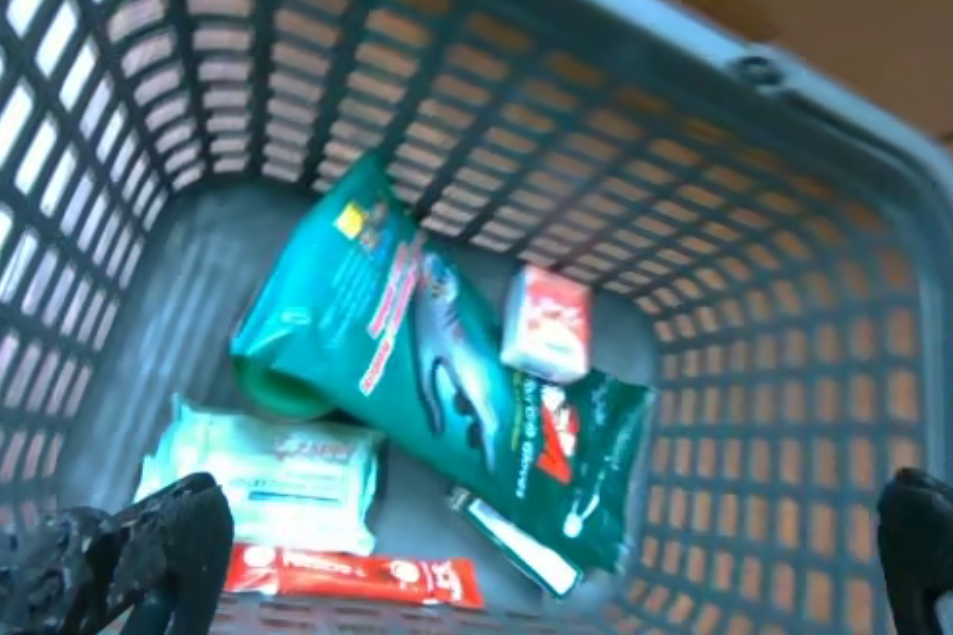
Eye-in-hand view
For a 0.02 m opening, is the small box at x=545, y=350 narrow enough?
No.
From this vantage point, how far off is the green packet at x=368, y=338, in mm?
312 mm, roughly.
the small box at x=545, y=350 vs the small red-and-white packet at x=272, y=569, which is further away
I'd go with the small box.
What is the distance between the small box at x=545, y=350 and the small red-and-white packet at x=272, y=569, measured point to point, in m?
Just about 0.193 m.
